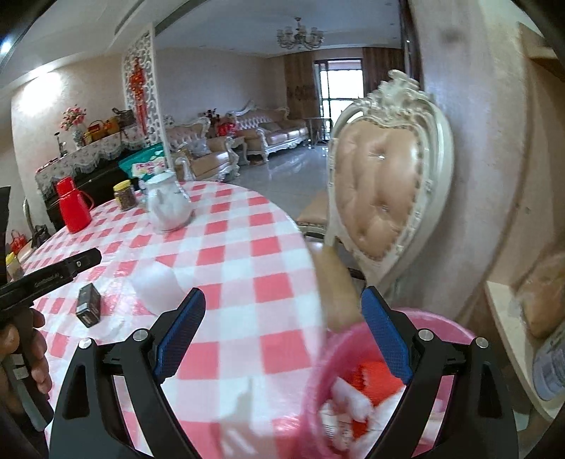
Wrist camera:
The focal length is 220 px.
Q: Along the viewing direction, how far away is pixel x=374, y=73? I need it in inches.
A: The camera sees pixel x=374, y=73 at a depth of 139.4 inches.
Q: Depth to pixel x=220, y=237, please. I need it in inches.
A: The image puts pixel x=220, y=237 at a depth of 18.7 inches.
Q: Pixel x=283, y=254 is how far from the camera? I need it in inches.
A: The z-distance from the camera to pixel x=283, y=254 is 16.1 inches.
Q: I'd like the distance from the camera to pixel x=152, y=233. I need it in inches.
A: Pixel x=152, y=233 is at a depth of 20.8 inches.
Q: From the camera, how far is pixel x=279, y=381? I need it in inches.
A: The distance between the lens and pixel x=279, y=381 is 8.1 inches.
